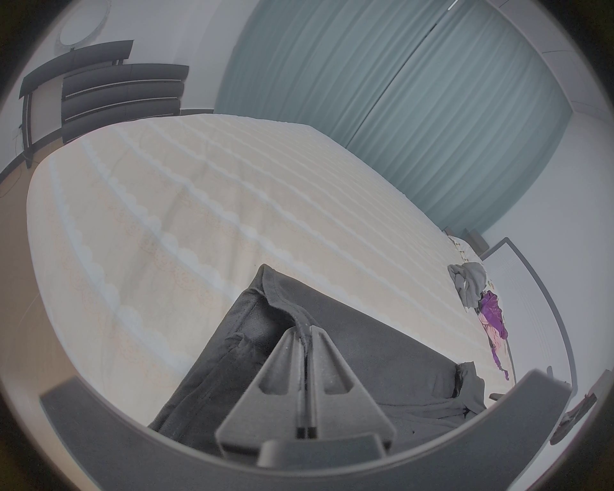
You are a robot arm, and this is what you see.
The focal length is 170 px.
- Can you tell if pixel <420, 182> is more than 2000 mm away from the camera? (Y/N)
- N
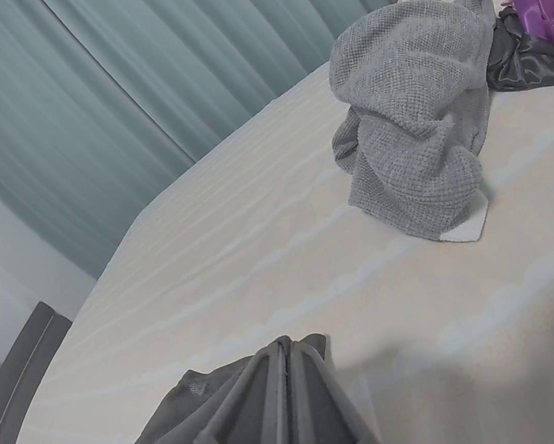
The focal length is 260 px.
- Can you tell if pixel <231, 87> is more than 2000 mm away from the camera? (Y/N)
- N
